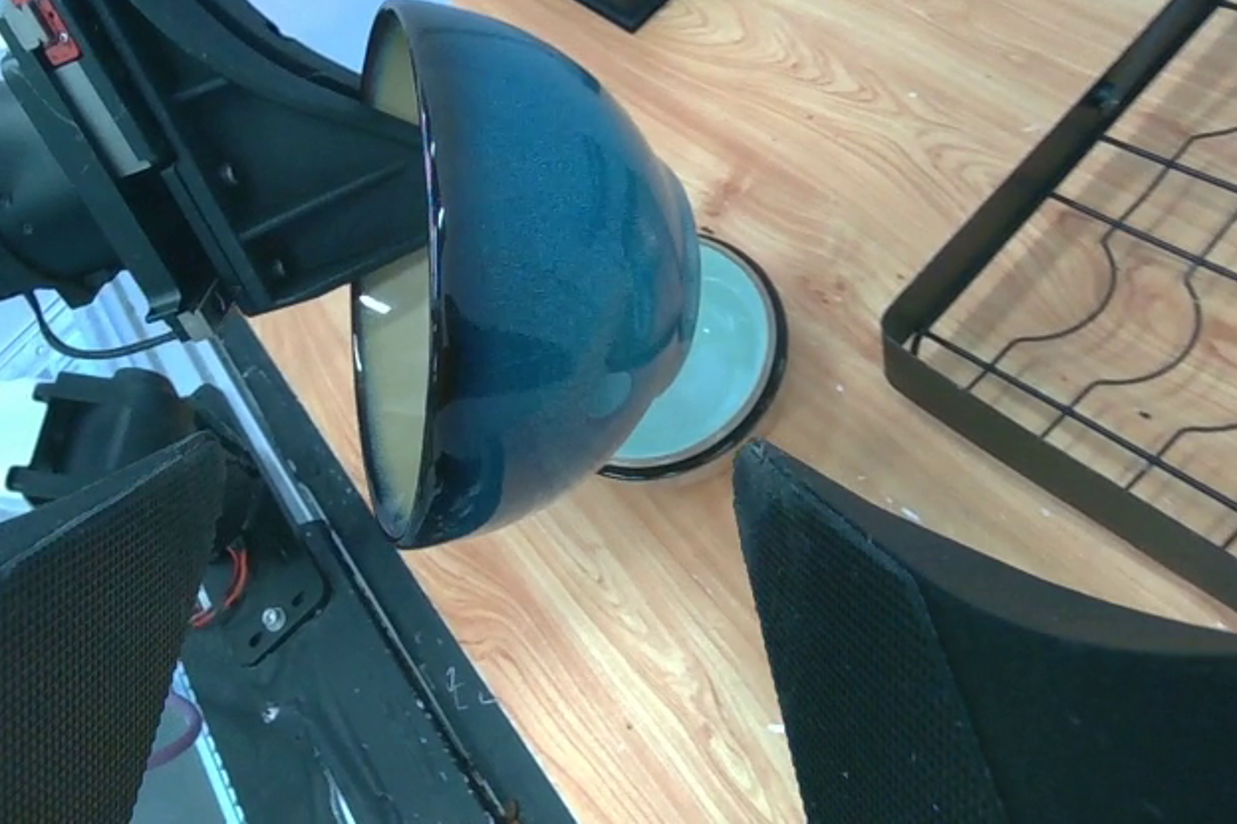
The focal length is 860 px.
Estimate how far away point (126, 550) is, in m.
0.112
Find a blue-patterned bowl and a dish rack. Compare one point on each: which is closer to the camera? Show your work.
Blue-patterned bowl: at (527, 322), depth ≈ 14.9 cm
Dish rack: at (1122, 326), depth ≈ 38.9 cm
Comparison: 14.9 < 38.9
Closer to the camera: blue-patterned bowl
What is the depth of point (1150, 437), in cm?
36.6
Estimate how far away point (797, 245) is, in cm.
47.5
